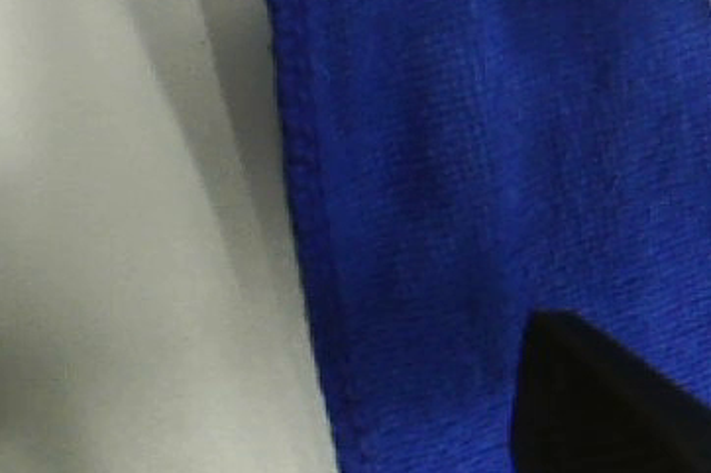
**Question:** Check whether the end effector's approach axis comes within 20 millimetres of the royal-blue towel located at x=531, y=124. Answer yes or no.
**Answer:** No.

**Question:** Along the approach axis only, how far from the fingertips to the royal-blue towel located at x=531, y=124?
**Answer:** ~22 millimetres.

